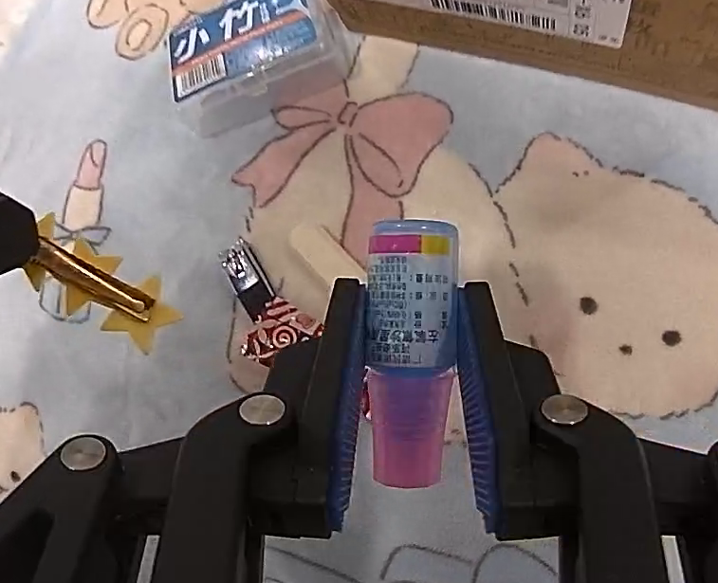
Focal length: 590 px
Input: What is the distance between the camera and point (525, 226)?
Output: 0.228 m.
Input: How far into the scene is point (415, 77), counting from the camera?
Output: 0.251 m.
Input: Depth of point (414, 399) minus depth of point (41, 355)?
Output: -0.160 m.
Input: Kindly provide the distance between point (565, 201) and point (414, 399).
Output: 0.137 m.
